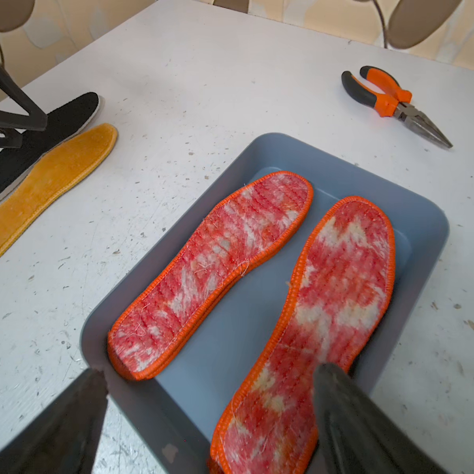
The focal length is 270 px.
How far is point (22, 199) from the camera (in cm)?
33.7
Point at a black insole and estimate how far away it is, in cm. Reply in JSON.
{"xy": [10, 163], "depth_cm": 37.5}
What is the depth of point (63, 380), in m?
0.228
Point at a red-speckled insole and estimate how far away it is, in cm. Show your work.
Pixel: (255, 219)
Edge pixels: (113, 365), (298, 175)
Apparent span = √((298 - 113)² + (365 - 175)²) = 265 px
Actual span ≈ 24.0 cm
Distance = focal length × actual span / apparent span = 270 × 24.0 / 265 = 24.5 cm
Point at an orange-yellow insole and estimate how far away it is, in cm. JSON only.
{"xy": [74, 158], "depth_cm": 35.9}
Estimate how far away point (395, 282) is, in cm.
23.2
